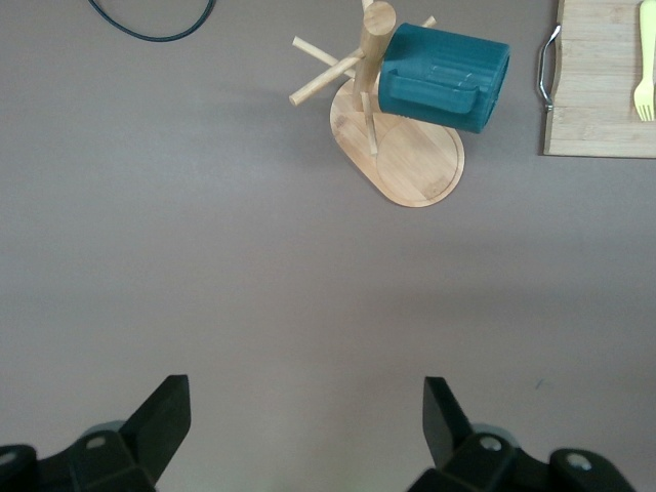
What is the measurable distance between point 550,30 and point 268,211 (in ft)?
1.577

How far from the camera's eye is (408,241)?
0.605 metres

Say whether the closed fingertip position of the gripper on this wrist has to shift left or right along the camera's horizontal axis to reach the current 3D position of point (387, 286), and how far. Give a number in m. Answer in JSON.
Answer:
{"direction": "right", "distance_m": 0.098}

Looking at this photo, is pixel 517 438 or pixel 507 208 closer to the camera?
pixel 507 208

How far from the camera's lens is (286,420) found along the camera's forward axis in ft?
2.139

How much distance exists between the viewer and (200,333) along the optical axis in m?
0.633

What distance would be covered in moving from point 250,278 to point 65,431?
417mm

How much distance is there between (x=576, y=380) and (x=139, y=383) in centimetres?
70.8

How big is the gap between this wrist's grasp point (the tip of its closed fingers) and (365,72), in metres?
0.329

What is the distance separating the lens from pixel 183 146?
59.2cm

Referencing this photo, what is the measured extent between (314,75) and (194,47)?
0.179 m

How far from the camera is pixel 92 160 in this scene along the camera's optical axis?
0.597m

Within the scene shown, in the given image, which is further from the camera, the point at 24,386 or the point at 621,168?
the point at 24,386

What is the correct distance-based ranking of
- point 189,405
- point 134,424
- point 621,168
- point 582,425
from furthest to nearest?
point 582,425 → point 621,168 → point 189,405 → point 134,424

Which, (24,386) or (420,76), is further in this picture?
(24,386)

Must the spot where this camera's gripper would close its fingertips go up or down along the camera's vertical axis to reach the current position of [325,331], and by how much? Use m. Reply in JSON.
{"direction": "down", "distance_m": 0.066}

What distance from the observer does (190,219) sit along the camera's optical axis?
1.993ft

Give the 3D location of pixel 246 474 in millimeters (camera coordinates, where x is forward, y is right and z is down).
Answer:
(668, -144, 379)

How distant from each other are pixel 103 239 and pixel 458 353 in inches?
23.07

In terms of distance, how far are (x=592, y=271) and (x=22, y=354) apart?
3.013 ft

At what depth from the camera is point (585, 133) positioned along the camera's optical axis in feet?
1.842

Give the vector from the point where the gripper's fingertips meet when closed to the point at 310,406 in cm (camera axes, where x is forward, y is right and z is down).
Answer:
(48.3, -2.4, 19.3)

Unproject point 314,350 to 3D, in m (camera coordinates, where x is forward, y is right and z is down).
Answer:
(0.633, -0.027, 0.159)

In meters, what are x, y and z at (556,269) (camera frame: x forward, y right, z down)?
(0.606, 0.345, 0.029)

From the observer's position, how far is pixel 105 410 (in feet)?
2.153

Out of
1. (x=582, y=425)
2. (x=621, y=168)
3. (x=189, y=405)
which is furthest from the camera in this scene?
(x=582, y=425)

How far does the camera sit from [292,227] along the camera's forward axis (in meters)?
0.606
